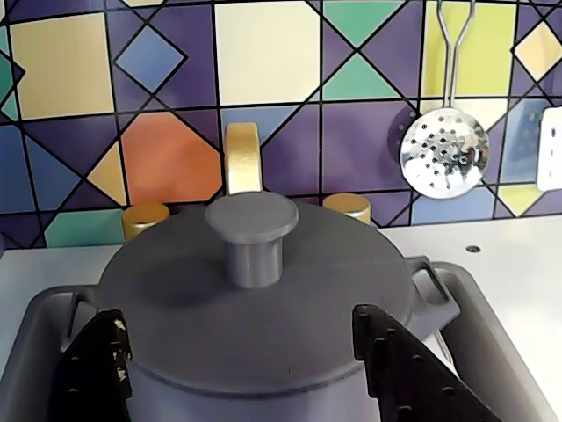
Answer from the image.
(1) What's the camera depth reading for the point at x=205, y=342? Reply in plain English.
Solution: That's 136 mm.
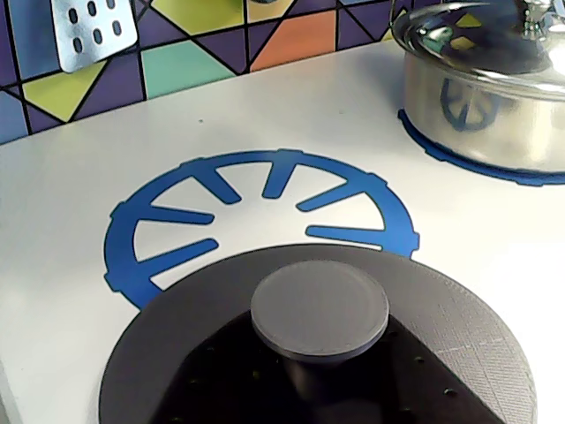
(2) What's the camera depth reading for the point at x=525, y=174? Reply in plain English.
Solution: That's 257 mm.
